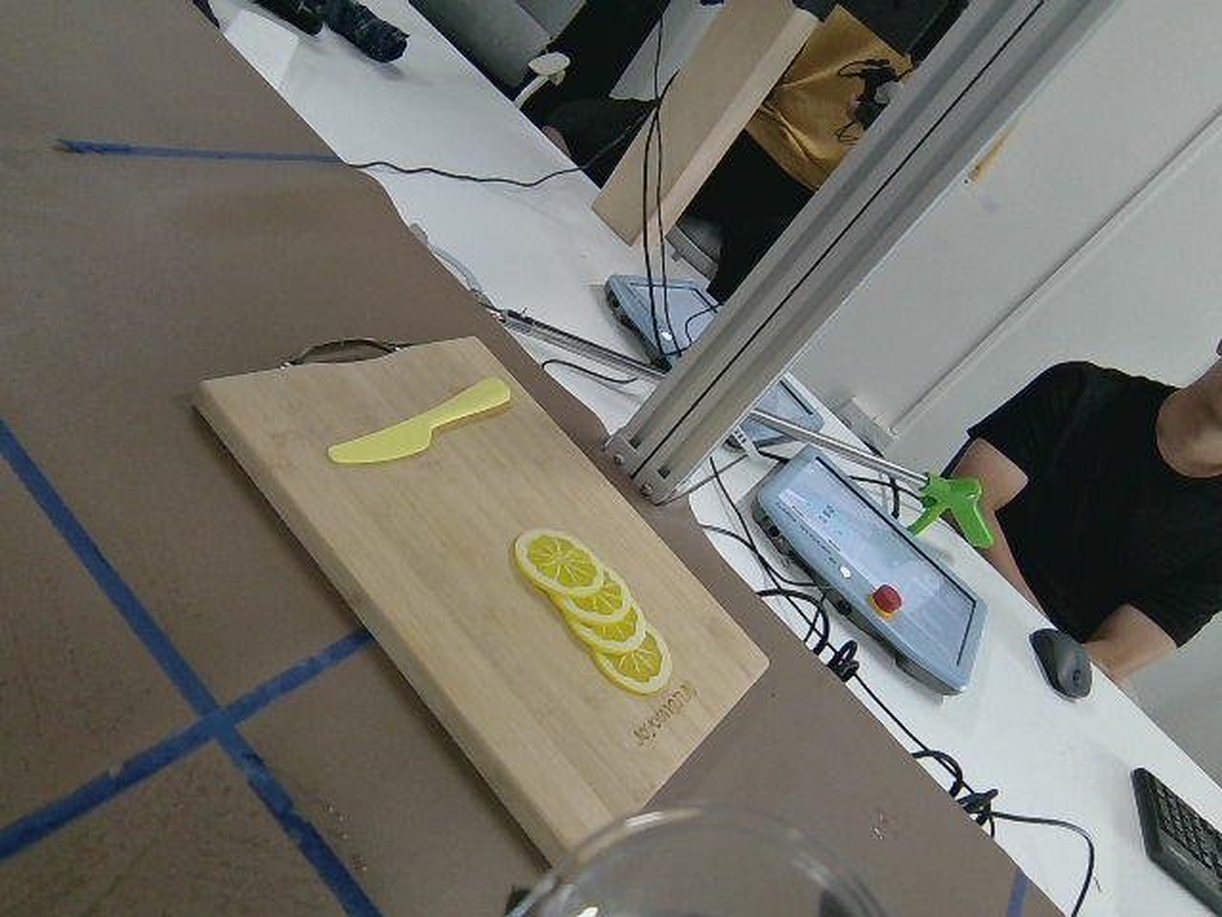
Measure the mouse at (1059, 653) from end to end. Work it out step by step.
True span ≈ 9.1 cm
Edge pixels: (1048, 629), (1081, 696)
Span in pixels = sqrt((1081 - 1048)^2 + (696 - 629)^2) = 75 px
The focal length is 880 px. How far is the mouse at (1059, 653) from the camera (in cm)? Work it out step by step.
Depth = focal length * true span / span in pixels = 880 * 9.1 / 75 = 106.8 cm
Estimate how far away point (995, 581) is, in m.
1.244
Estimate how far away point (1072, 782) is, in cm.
97.4
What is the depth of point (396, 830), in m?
0.397
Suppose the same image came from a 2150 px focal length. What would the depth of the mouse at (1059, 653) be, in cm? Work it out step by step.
Depth = focal length * true span / span in pixels = 2150 * 9.1 / 75 = 260.9 cm
